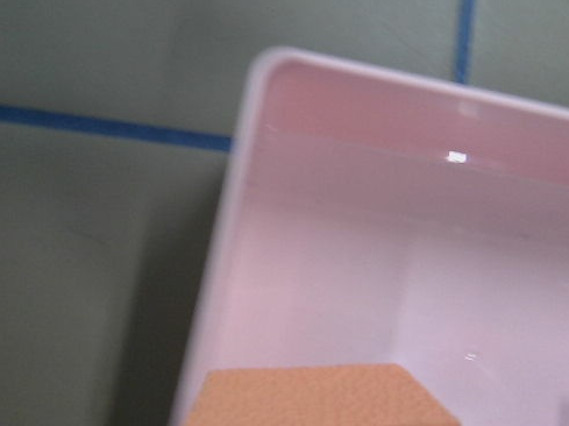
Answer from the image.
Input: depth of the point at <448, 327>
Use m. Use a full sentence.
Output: The camera sees the point at <448, 327> at a depth of 0.328 metres.
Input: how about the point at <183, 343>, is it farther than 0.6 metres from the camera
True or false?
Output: false
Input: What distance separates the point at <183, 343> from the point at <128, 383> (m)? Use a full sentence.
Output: In the real scene, the point at <183, 343> and the point at <128, 383> are separated by 0.038 metres, point to point.
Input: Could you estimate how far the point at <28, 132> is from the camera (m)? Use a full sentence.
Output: The distance between the lens and the point at <28, 132> is 0.310 metres.
